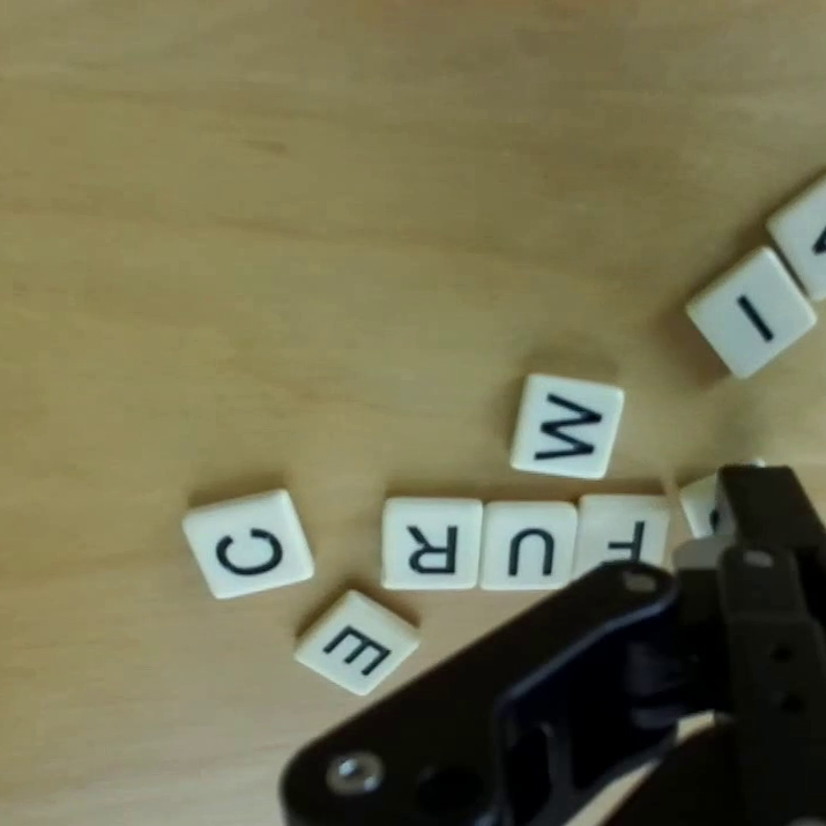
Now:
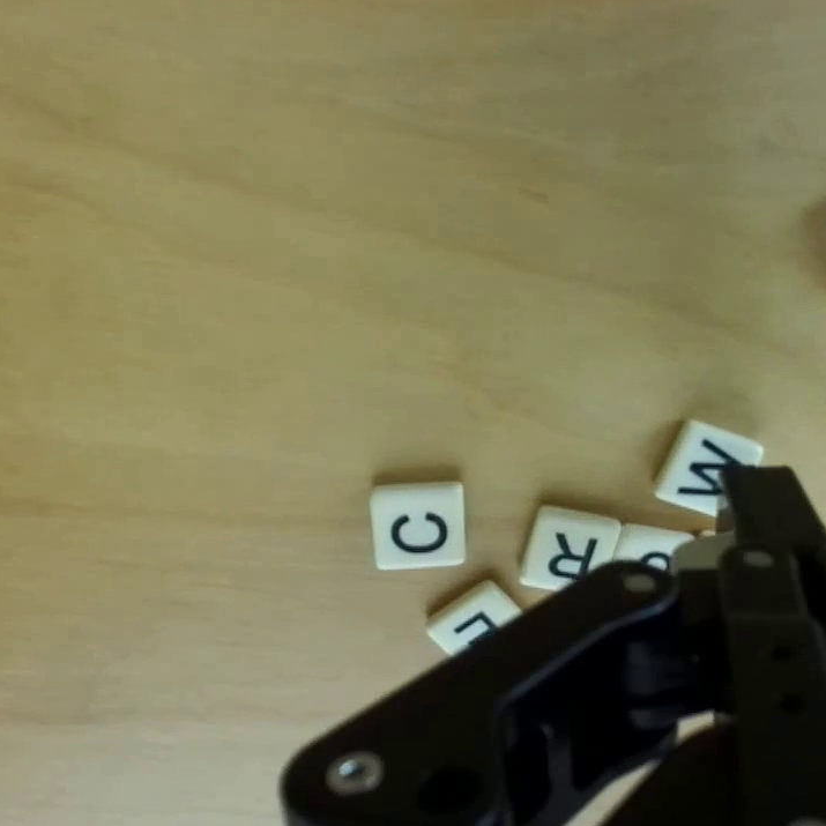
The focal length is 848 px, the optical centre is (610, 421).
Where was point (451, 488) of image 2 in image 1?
[273, 497]
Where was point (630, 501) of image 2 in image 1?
[486, 478]
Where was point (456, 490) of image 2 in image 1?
[281, 498]
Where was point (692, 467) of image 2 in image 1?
[544, 427]
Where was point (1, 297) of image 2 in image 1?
out of view
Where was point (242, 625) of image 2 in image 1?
[90, 682]
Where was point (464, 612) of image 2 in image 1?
[331, 629]
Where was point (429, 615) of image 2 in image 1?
[296, 638]
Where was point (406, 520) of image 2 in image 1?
[229, 541]
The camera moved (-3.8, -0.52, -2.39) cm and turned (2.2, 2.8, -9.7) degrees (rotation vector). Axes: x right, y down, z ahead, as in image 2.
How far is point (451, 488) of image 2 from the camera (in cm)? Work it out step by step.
Match in image 1: (273, 497)
Lens distortion: small
Without the rotation = (273, 497) rotated by (-2.2, -2.8, 9.7) degrees = (212, 469)
Shift in x = 212 - 451 = -239 px
Pixels from centre = 212 - 610 = -398 px
Depth = (focal length * move right - pixels from centre * move ahead) / shift = (848 * (-3.8) - (-398) * (-2.39)) / (-239) = (-3222.4 - 951.22) / (-239) = -4173.62 / (-239) = 17.5 cm
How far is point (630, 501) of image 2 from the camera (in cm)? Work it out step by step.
Match in image 1: (486, 478)
Lens distortion: small
Without the rotation = (486, 478) rotated by (-2.2, -2.8, 9.7) degrees = (432, 486)
Shift in x = 432 - 630 = -198 px
Pixels from centre = 432 - 610 = -178 px
Depth = (focal length * move right - pixels from centre * move ahead) / shift = (848 * (-3.8) - (-178) * (-2.39)) / (-198) = (-3222.4 - 425.42) / (-198) = -3647.82 / (-198) = 18.4 cm
